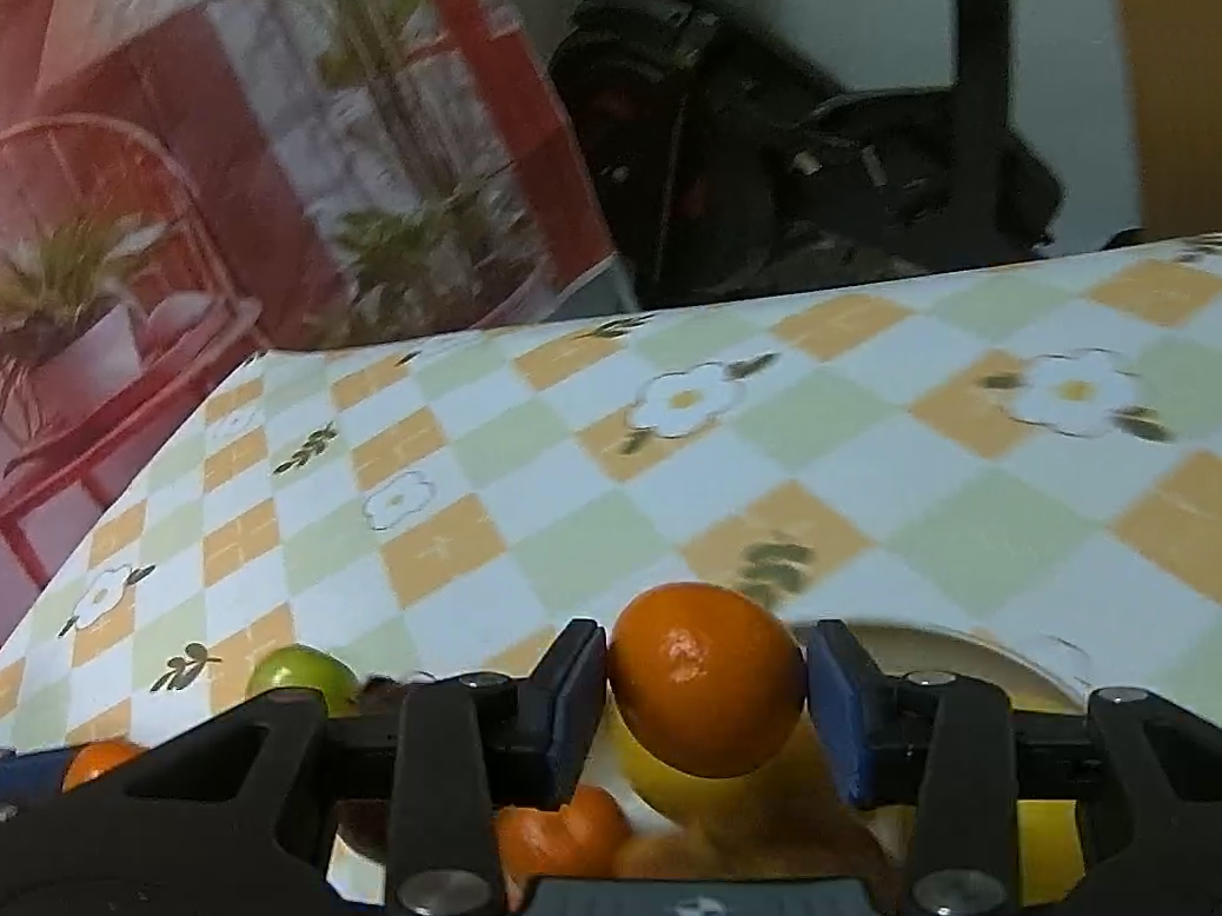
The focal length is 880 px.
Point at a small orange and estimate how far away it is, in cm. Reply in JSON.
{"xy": [703, 666], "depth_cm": 12.9}
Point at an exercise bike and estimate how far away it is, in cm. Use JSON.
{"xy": [742, 172], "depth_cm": 118.5}
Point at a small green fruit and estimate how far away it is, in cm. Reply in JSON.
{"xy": [297, 666], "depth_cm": 29.0}
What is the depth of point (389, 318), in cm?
109.8
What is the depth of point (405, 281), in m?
1.098
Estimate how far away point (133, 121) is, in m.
0.801
